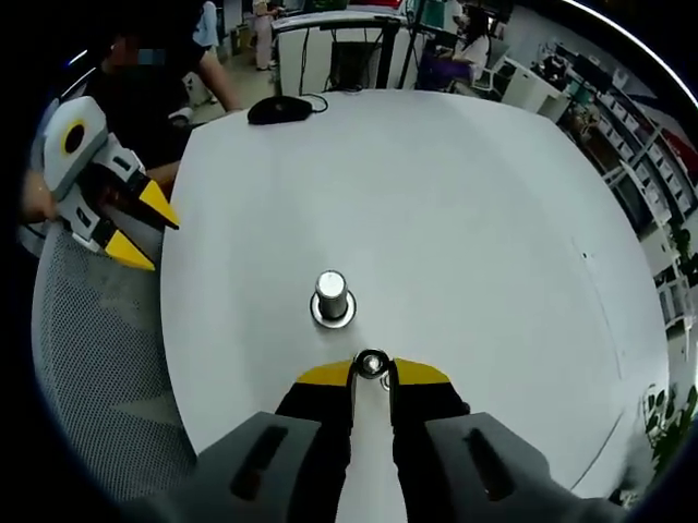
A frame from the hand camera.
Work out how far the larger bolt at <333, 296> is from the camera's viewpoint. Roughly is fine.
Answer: 13 cm
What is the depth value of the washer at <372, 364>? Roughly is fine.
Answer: 12 cm
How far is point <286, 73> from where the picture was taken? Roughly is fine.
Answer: 127 cm
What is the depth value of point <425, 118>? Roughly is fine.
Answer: 36 cm
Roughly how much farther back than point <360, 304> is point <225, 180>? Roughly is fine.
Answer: 5 cm
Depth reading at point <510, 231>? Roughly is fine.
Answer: 25 cm
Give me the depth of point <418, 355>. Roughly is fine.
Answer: 18 cm
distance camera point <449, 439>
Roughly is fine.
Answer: 4 cm
